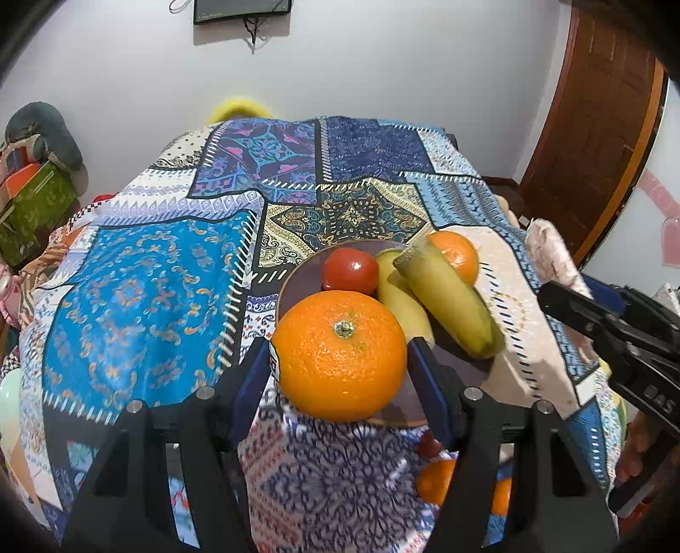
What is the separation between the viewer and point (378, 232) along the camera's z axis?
0.33 metres

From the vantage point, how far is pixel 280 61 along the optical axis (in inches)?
32.97

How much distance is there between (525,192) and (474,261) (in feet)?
7.03

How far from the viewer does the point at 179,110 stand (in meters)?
0.84

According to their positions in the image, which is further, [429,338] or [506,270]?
[506,270]

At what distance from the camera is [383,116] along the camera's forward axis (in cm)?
118.9

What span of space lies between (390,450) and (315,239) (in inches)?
9.44

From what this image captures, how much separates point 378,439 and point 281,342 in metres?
0.12

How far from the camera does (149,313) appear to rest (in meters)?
0.18

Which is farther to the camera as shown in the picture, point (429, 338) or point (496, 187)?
point (496, 187)

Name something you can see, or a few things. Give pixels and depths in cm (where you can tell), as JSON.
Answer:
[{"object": "dark plate", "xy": [297, 280], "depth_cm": 23.4}, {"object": "patchwork cloth", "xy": [148, 277], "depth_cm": 20.6}, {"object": "tomato", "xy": [350, 270], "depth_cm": 21.2}, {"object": "dark red fruit", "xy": [429, 445], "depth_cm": 15.0}, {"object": "wooden door", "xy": [595, 127]}]

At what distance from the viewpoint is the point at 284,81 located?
36.23 inches

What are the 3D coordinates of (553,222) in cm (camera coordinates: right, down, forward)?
(159.0, -38.9, 144.7)

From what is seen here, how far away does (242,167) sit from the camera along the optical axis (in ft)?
1.11

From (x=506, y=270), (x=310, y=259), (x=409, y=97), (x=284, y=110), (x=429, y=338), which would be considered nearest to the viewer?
(x=429, y=338)

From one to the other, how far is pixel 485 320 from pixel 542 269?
72 millimetres

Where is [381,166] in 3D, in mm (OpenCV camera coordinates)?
(67, -182, 411)

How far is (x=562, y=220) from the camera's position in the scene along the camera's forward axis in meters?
1.36
